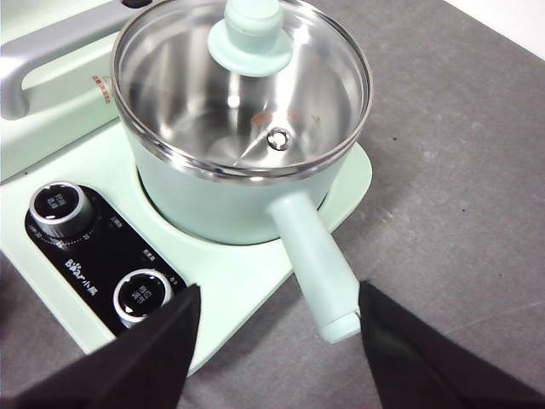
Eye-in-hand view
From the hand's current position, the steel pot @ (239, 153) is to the left.
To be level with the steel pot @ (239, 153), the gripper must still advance 17cm.
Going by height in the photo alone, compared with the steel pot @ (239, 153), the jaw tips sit lower.
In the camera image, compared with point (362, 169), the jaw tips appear lower.
